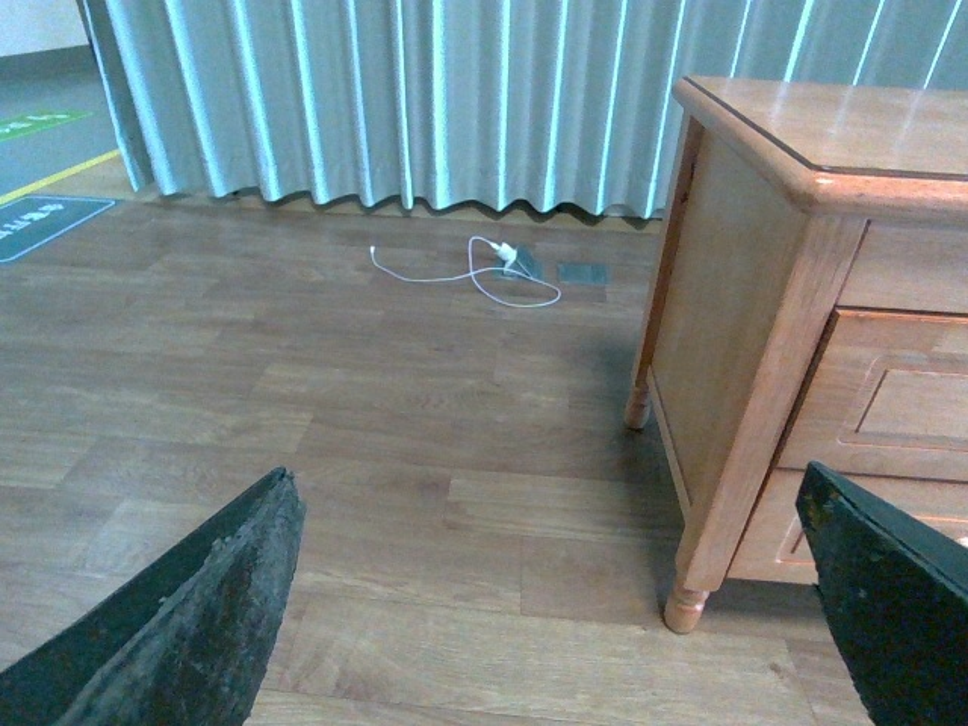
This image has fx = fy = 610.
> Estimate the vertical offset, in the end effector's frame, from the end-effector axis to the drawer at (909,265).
7.1 cm down
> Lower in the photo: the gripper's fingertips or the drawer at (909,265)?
the gripper's fingertips
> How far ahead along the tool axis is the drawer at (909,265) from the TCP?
30.9 cm
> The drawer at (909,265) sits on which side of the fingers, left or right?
right
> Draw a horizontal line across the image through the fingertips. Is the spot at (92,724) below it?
yes
